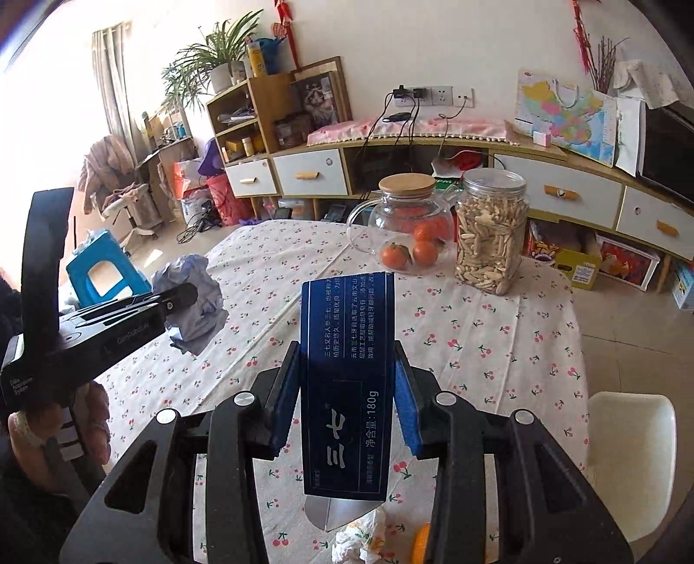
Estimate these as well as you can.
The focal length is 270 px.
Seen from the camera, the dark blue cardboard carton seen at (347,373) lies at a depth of 4 inches.
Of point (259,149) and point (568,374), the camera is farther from point (259,149).
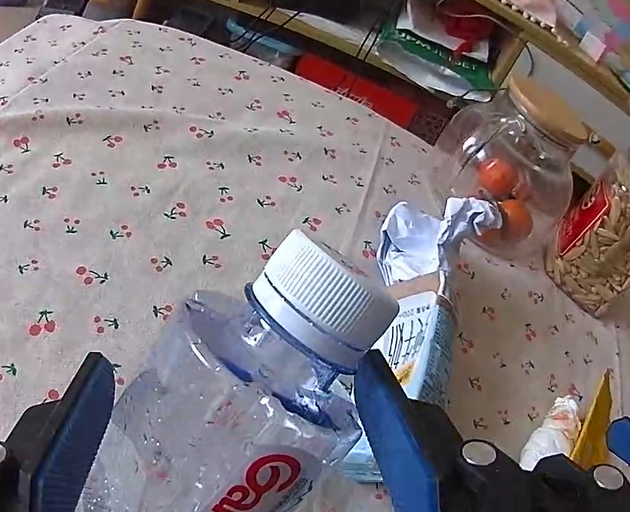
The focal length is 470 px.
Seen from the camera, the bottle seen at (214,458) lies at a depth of 4 inches.
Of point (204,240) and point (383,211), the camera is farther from point (383,211).
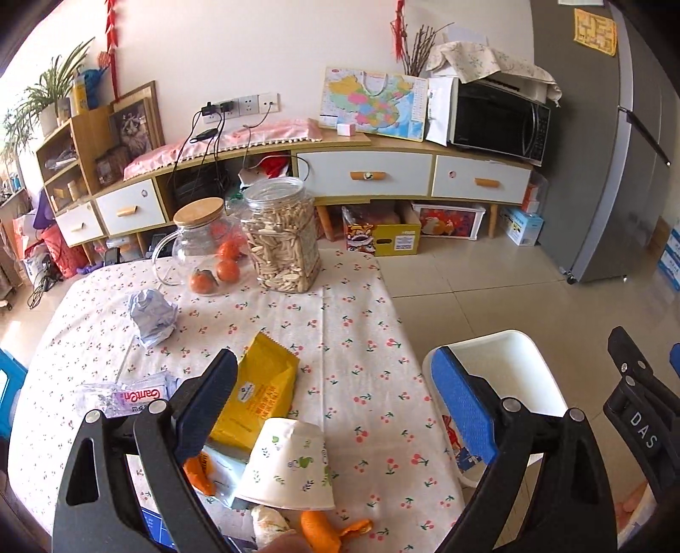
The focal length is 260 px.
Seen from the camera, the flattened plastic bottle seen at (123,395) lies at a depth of 8 inches.
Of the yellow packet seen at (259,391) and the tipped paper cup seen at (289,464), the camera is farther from the yellow packet.
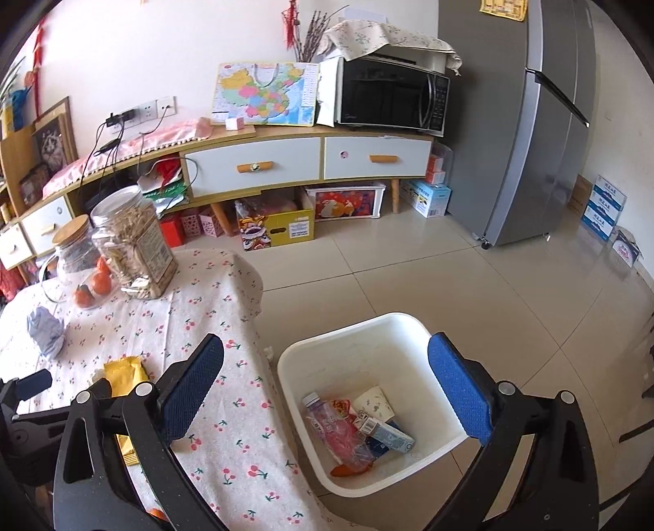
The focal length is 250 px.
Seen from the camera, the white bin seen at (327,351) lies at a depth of 14 inches.
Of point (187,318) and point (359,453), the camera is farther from point (359,453).
